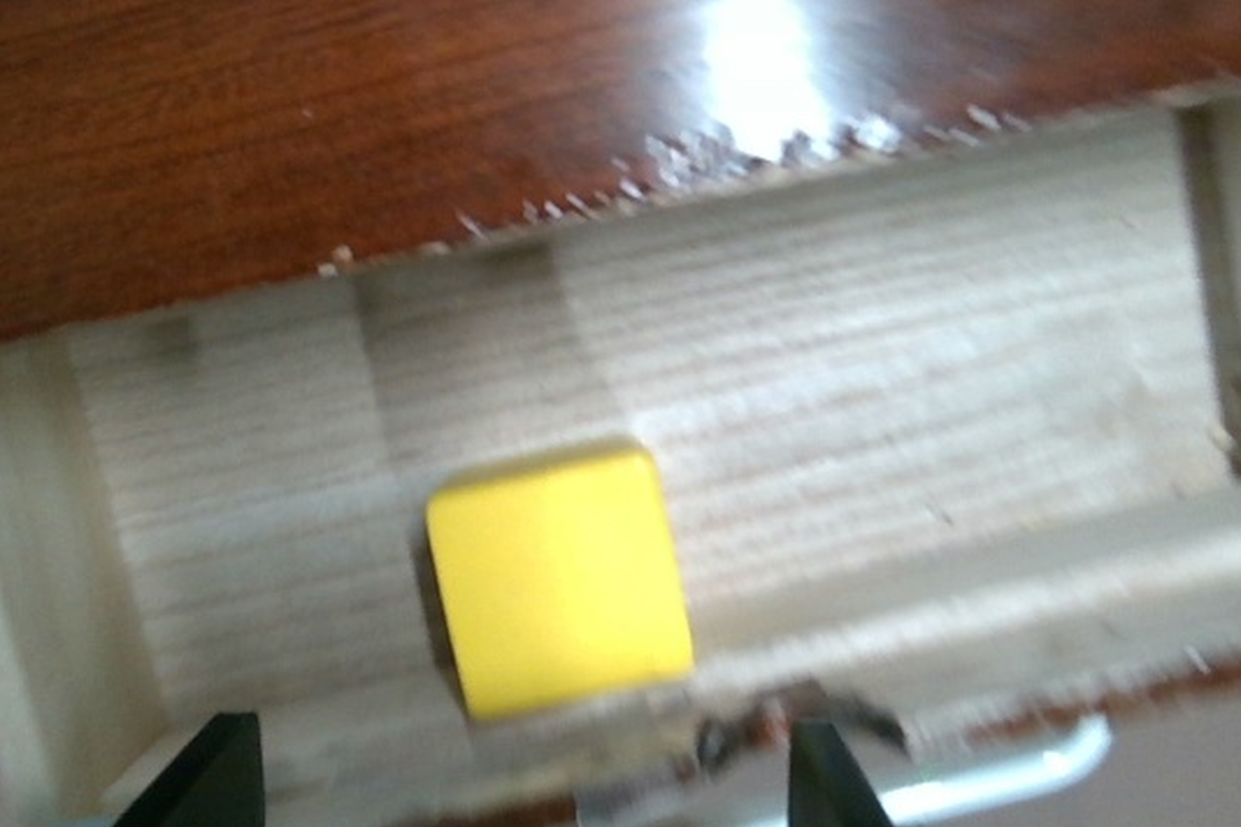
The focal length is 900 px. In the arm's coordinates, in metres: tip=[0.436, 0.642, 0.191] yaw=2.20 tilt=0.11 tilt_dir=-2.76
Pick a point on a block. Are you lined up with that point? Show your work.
Block: at (554, 581)
Going straight down, the gripper lands at: (538, 695)
Offset right in the picture ≈ 0.003 m
Offset up in the picture ≈ 0.025 m
Picture right, in the arm's axes = (cos(yaw), sin(yaw)) = (cos(2.20), sin(2.20)) = (-0.589, 0.808)
Picture up, in the arm's axes = (-sin(yaw), cos(yaw)) = (-0.808, -0.589)
Move = offset right × picture right + offset up × picture up = 0.003 × (-0.589, 0.808) + 0.025 × (-0.808, -0.589) = (-0.022, -0.012) m
New position = tip + move = (0.436, 0.642) + (-0.022, -0.012) = (0.414, 0.630) m
Distance to move = √((-0.022)² + (-0.012)²) = 0.025 m
Lined up (within 0.02 m)? 0.025 ≥ 0.02, so no
